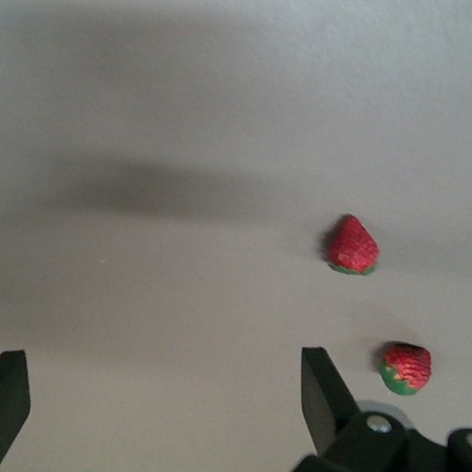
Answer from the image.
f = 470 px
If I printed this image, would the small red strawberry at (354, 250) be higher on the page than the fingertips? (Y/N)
Y

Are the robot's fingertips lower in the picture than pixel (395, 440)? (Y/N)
N

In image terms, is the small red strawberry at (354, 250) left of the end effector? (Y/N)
N

